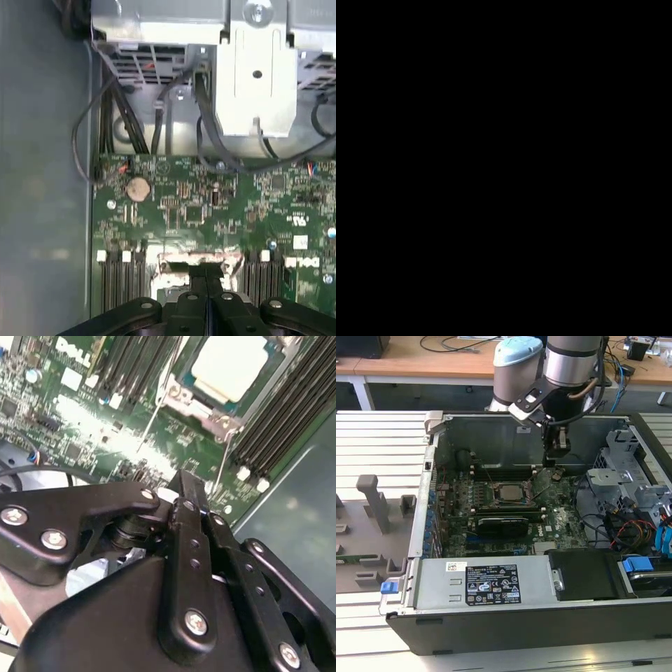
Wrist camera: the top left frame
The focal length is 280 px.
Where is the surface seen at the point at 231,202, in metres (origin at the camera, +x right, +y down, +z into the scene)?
(0.057, 0.031, 0.246)

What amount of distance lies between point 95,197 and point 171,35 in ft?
0.49

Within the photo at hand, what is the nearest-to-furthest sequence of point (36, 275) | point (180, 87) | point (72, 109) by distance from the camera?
point (36, 275) → point (72, 109) → point (180, 87)

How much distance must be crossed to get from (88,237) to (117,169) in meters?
0.07

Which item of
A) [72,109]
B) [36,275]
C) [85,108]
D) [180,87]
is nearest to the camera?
[36,275]

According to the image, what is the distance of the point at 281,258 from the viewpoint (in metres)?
0.23

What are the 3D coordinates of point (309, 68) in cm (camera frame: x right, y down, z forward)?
(10.3, -7.3, 19.4)

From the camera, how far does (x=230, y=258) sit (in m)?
0.24

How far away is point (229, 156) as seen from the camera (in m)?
0.19

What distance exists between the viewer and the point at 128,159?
0.23 metres

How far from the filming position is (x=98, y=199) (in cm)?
25.1

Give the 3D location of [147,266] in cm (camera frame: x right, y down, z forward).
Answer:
(-1.8, 8.9, 24.9)

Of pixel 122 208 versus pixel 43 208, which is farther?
pixel 122 208

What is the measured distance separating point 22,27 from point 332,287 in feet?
1.00

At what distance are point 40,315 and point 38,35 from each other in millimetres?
160

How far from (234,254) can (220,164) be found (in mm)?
82

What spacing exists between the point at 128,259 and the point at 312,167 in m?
0.17

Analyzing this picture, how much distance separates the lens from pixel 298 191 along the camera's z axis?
0.24 metres

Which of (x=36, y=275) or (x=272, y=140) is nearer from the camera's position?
(x=36, y=275)

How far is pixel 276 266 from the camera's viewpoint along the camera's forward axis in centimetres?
23.9

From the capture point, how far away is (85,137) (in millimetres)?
236

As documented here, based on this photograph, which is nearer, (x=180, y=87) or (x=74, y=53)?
(x=74, y=53)

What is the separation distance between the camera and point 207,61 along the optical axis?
18.8 centimetres
